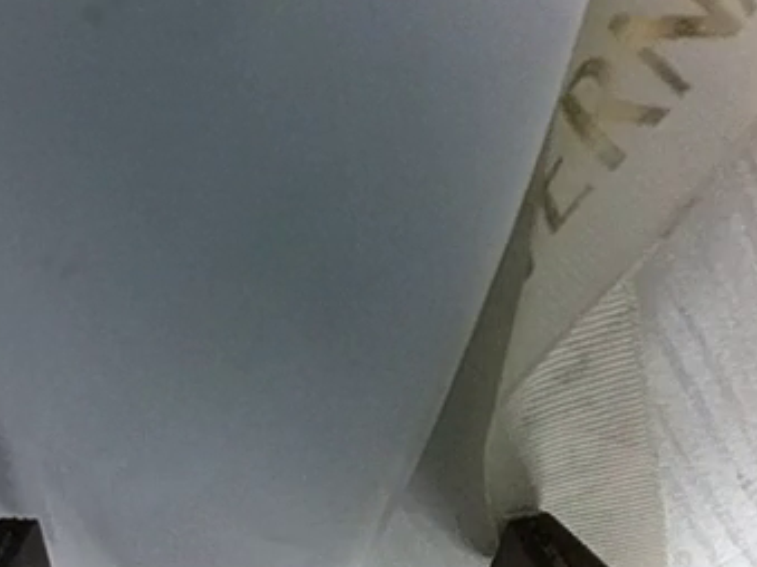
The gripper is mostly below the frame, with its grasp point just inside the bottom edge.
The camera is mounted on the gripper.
### What up/down adjustment of the end effector, in its own frame, centers it on the cream ribbon located at (691, 16)?
[A] up: 7 cm
[B] down: 7 cm
A

### Shift needed to aim at the paper located at (130, 83), excluding any forward motion?
[A] left: 2 cm, then up: 6 cm
[B] left: 2 cm, then down: 6 cm
A

### How should I move, left or right, to get my gripper in line with the cream ribbon located at (691, 16)?
[A] left
[B] right
B

